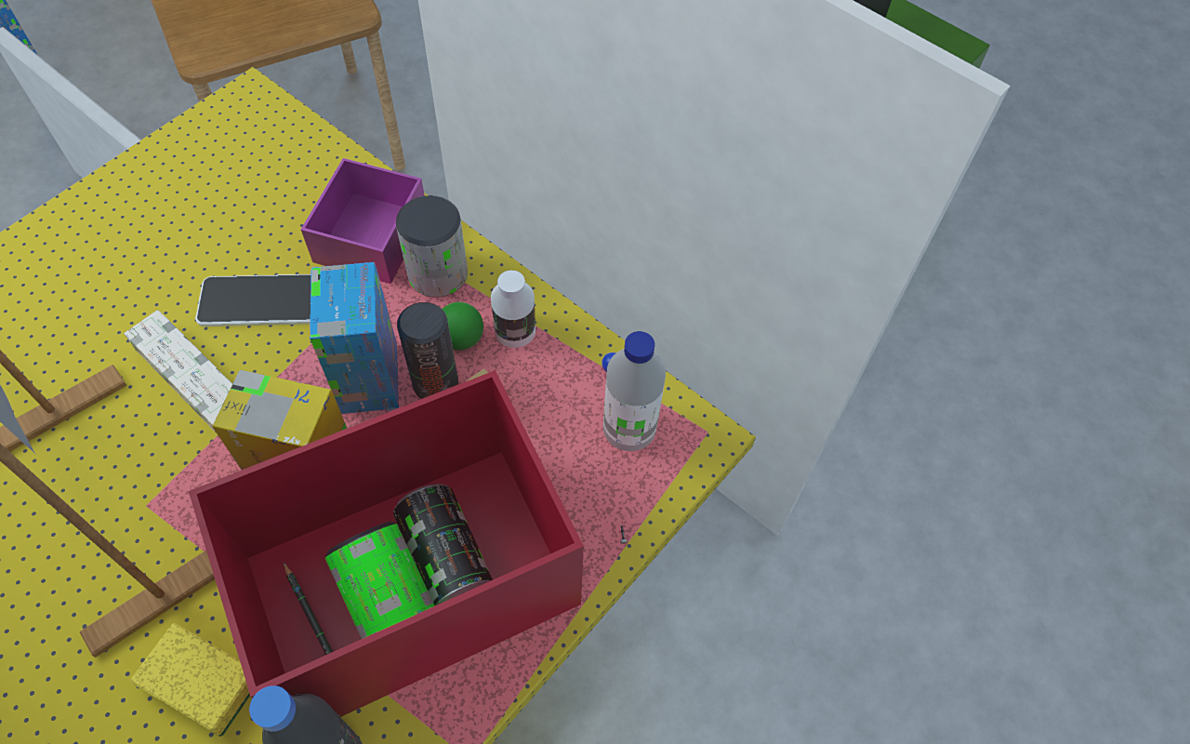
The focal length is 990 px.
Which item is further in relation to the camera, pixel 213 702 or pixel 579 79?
pixel 579 79

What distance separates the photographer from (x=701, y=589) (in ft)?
6.481

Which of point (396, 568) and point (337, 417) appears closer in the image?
point (396, 568)

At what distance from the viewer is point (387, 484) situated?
104.2 centimetres

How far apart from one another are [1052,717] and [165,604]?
5.316 feet

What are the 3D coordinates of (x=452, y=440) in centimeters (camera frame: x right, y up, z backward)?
(-14.9, -7.1, -102.7)

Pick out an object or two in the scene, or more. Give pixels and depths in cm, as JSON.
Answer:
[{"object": "can", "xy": [432, 245], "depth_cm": 112.0}, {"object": "sponge", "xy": [194, 679], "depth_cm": 94.2}]

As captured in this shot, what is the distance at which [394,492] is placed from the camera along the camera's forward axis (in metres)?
1.063

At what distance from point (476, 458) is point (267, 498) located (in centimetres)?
23.1

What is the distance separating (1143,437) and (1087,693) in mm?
613

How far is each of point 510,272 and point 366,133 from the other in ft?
5.357

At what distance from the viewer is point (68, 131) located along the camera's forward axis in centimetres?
222.0

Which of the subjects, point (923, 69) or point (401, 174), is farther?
point (401, 174)

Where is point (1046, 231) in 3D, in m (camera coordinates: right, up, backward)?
(1.130, 0.353, -2.469)

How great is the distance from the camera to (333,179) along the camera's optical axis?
3.992ft

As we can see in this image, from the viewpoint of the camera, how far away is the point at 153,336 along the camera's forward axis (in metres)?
1.127

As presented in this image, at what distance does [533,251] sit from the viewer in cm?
192.9

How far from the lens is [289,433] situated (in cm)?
92.8
